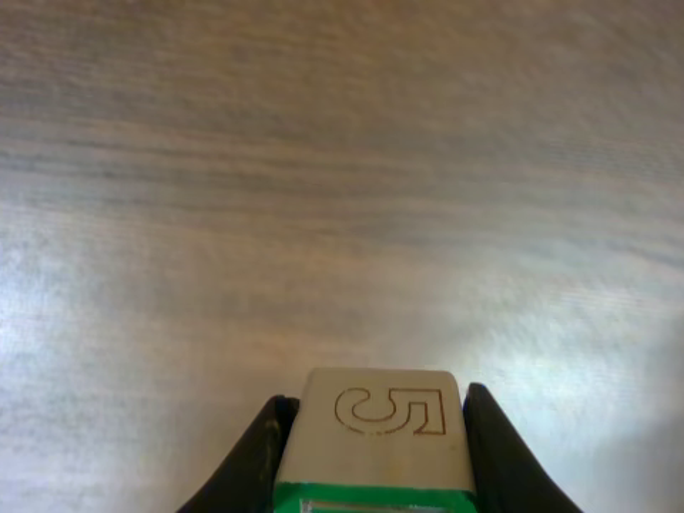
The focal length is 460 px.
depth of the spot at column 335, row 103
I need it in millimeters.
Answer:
The spot at column 335, row 103 lies at roughly 163 millimeters from the camera.
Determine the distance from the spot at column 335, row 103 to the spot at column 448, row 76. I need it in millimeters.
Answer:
Taking depth into account, the spot at column 335, row 103 and the spot at column 448, row 76 are 40 millimeters apart.
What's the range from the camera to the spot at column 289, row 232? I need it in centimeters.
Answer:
The distance from the camera to the spot at column 289, row 232 is 18.7 centimeters.
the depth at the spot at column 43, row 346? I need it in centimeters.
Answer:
The distance between the lens and the spot at column 43, row 346 is 21.4 centimeters.
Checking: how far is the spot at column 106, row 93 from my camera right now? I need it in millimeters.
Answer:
The range from the camera to the spot at column 106, row 93 is 162 millimeters.
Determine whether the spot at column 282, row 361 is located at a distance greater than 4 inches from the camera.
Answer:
yes
